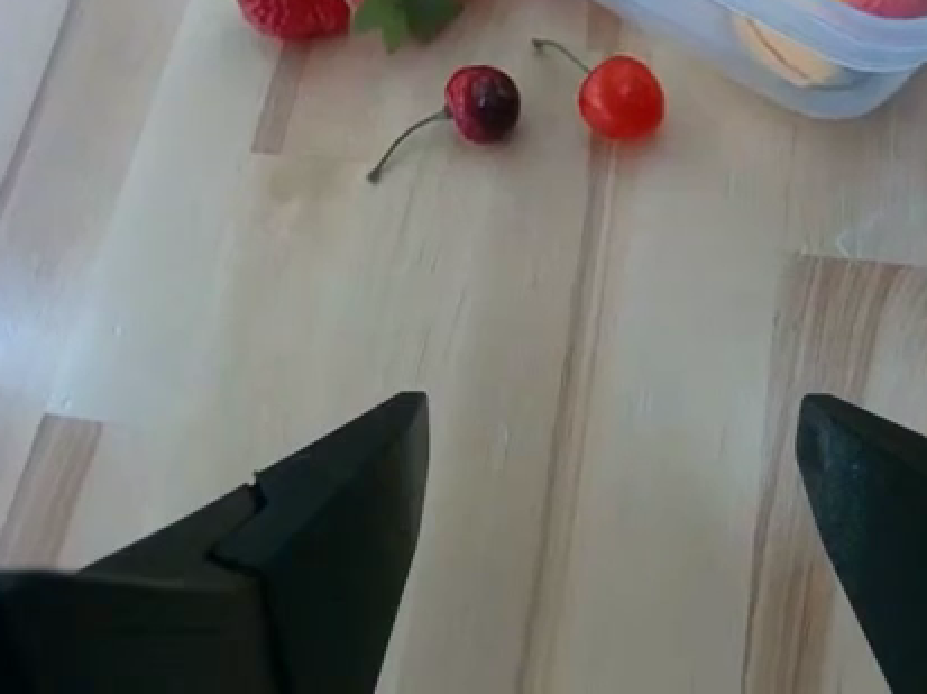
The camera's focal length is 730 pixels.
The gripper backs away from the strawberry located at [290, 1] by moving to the right.
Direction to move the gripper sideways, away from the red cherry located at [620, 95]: left.
